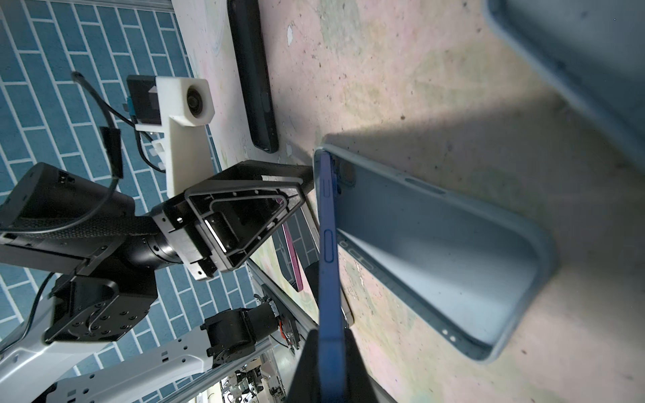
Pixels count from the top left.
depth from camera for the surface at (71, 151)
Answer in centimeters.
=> About 54.7cm
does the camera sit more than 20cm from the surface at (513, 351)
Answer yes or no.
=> No
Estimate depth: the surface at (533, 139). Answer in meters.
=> About 0.078m
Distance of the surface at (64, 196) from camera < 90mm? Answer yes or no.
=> No
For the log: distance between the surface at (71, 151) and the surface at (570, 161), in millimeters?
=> About 850mm
